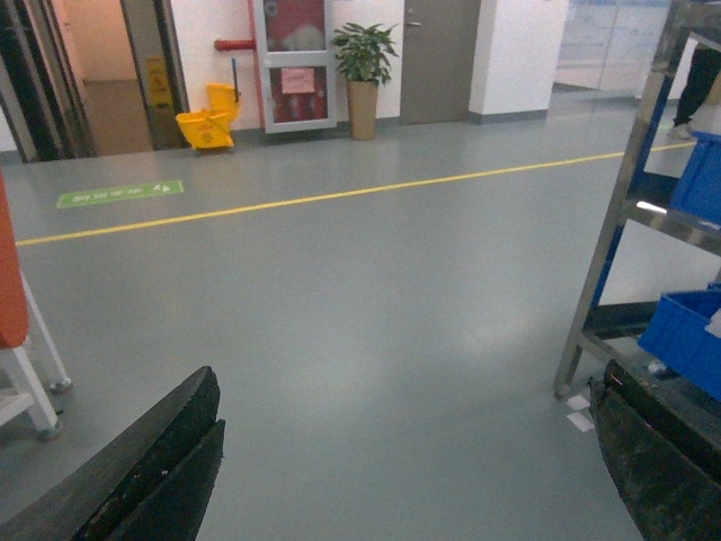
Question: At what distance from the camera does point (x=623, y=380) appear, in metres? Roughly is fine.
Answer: Around 0.09 metres.

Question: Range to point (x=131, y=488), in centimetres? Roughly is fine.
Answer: The camera is 7 centimetres from point (x=131, y=488).

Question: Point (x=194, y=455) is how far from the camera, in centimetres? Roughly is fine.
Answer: 9 centimetres from the camera.

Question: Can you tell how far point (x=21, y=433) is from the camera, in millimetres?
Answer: It's roughly 1315 millimetres from the lens.

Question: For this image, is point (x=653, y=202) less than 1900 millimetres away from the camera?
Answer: Yes

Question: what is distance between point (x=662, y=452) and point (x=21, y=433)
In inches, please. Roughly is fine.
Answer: About 66 inches.

